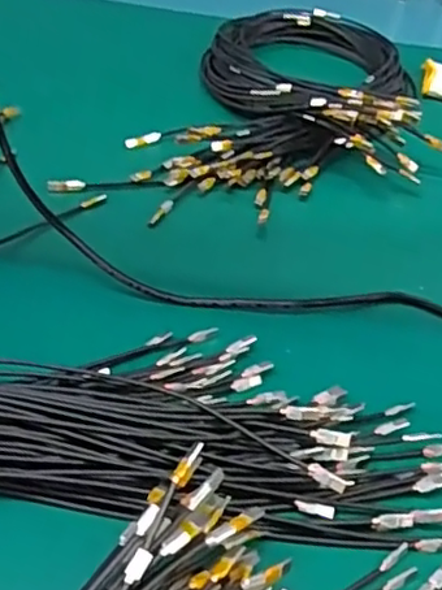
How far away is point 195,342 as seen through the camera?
0.560 meters

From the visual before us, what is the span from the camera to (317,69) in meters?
1.025

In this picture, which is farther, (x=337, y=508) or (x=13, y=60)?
(x=13, y=60)

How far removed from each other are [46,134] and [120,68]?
16.4 cm

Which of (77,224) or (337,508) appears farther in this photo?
(77,224)

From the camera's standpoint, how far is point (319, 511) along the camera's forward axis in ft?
1.461

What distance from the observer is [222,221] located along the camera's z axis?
2.307ft

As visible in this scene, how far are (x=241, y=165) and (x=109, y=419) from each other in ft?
1.148

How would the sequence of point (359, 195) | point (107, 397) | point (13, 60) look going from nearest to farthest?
point (107, 397)
point (359, 195)
point (13, 60)

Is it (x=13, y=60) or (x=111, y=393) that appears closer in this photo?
(x=111, y=393)

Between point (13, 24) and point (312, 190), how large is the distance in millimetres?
461

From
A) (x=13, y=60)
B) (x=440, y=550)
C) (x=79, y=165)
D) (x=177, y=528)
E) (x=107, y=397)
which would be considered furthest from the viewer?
(x=79, y=165)

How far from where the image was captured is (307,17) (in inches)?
40.75

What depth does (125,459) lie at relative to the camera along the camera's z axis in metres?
0.461

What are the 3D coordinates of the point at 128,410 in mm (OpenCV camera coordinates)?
(-61, 76, 490)

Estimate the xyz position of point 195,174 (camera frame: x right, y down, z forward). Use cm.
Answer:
(-2.4, -11.6, 73.6)

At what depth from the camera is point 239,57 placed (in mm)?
922

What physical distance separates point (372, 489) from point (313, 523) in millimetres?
47

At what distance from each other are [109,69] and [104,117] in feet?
0.220

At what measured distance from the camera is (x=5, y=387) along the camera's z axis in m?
0.500

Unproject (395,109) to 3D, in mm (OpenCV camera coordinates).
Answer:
(171, -180, 732)

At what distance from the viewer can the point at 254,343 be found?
0.556m

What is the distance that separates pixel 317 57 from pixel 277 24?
6.9 cm
